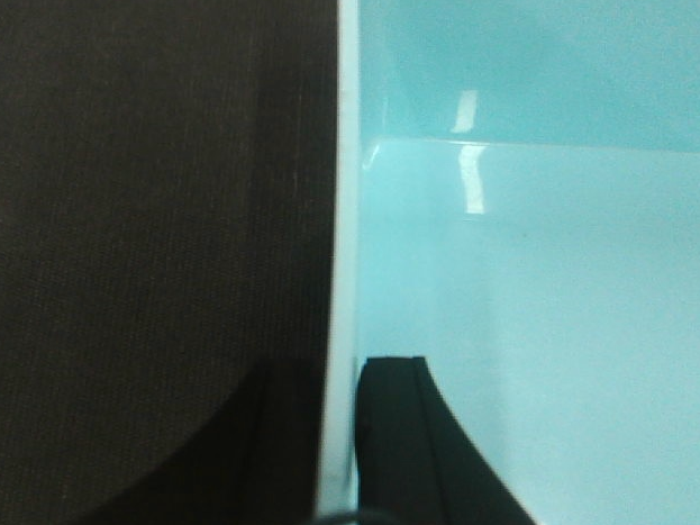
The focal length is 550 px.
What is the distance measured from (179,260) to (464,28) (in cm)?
13.8

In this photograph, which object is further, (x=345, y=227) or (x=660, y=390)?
(x=660, y=390)

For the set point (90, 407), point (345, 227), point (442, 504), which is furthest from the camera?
point (90, 407)

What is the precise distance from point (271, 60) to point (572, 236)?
146 millimetres

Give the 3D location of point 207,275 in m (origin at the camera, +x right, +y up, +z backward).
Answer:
(-0.055, -0.005, -0.214)

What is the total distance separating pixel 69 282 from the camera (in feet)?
0.686

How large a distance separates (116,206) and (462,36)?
14.9cm

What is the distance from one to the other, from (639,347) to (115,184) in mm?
207

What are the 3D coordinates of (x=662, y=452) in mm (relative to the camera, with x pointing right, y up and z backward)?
(106, -64, -197)

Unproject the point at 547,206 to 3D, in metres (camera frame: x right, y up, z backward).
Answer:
(0.077, 0.022, -0.220)

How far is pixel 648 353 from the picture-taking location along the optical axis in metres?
0.204

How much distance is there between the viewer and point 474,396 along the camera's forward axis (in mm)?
204

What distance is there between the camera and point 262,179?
0.226 m

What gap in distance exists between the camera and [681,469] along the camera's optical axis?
19.5cm

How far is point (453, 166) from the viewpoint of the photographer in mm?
230

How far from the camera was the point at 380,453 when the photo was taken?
0.081 metres

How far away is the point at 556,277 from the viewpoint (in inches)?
8.25

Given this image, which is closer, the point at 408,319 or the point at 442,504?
the point at 442,504

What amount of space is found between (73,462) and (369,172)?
15.2 centimetres

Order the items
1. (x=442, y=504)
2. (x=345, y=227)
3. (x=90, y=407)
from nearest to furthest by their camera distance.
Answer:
(x=442, y=504) → (x=345, y=227) → (x=90, y=407)

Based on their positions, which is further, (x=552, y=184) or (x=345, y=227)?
(x=552, y=184)

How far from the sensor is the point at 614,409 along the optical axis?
20.0 centimetres

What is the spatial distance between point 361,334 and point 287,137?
88 mm
